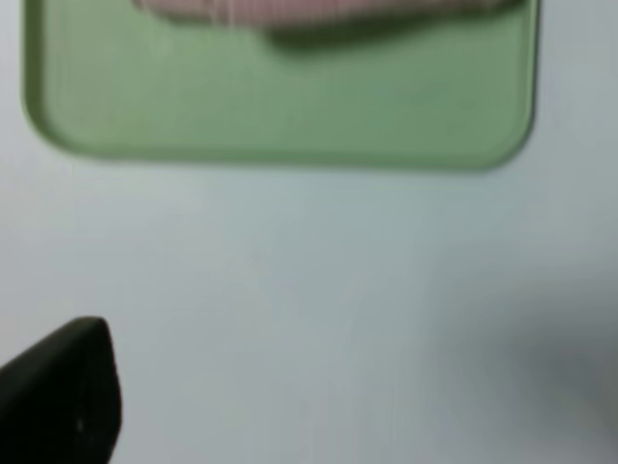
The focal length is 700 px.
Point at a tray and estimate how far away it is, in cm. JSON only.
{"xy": [279, 111], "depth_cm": 38.4}
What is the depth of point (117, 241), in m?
0.394
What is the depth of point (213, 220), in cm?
39.1
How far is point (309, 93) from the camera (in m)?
0.383
